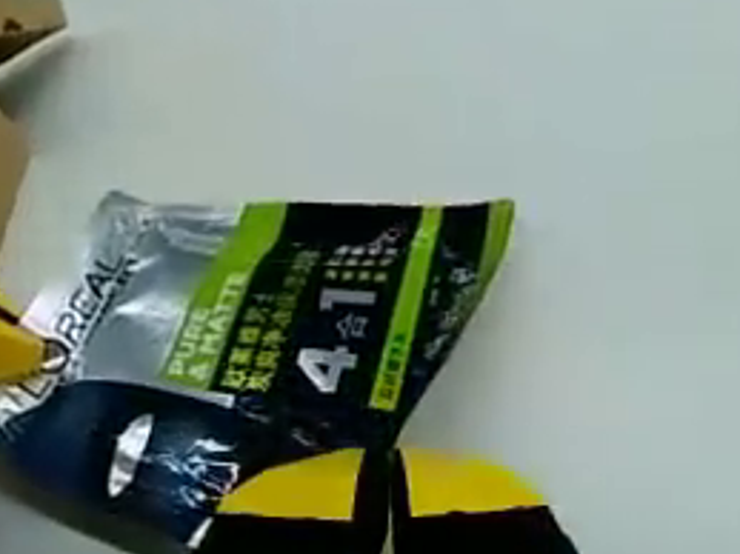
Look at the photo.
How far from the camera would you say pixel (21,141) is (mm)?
I'd say 308 mm.
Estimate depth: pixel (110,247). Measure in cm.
That's 20.7 cm.
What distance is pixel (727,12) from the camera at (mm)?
Its depth is about 201 mm.
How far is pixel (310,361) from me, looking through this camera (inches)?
6.4 in from the camera.
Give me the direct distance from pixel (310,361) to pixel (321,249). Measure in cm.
Approximately 3.8 cm.
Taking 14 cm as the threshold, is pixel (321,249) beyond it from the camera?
Yes
